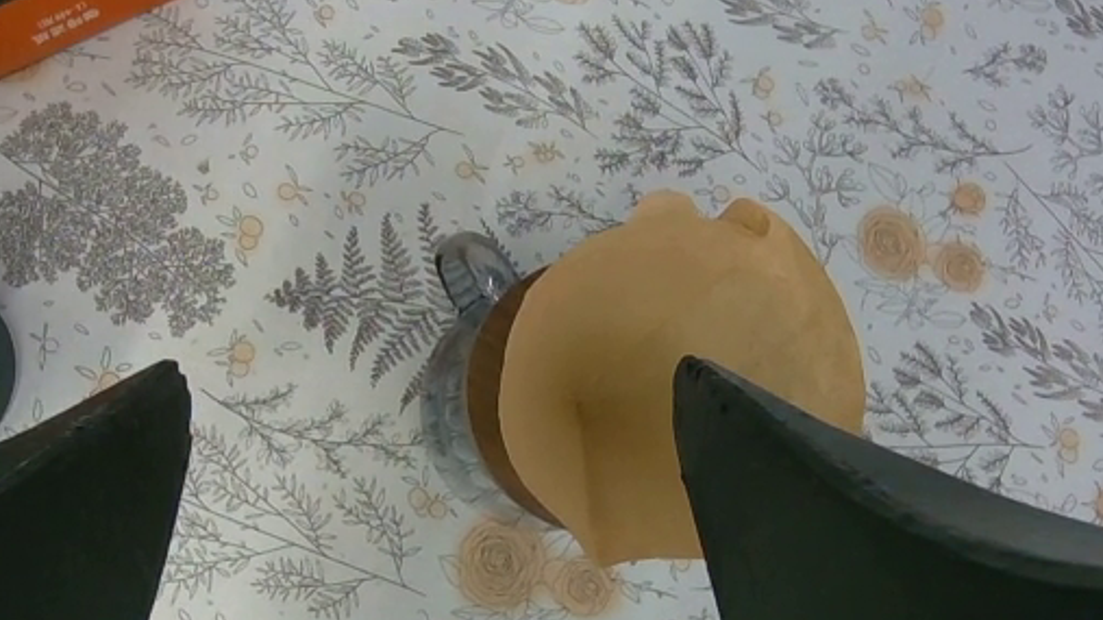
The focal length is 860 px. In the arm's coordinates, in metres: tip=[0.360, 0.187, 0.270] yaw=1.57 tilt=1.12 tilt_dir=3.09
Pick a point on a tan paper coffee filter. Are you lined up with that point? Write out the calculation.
Tan paper coffee filter: at (673, 286)
Spot straight below the gripper: (372, 453)
Gap right in the picture: about 0.077 m
Gap up in the picture: about 0.038 m
Picture right, in the arm's axes = (cos(yaw), sin(yaw)) = (cos(1.57), sin(1.57)) = (0.001, 1.000)
Picture up, in the arm's axes = (-sin(yaw), cos(yaw)) = (-1.000, 0.001)
Move = gap right * picture right + gap up * picture up = 0.077 * (0.001, 1.000) + 0.038 * (-1.000, 0.001) = (-0.038, 0.077) m
Goal = tip + move = (0.360, 0.187) + (-0.038, 0.077) = (0.322, 0.264) m
Distance to move = sqrt((-0.038)^2 + 0.077^2) = 0.086 m
Lined up (within 0.02 m)? 0.086 >= 0.02, so no
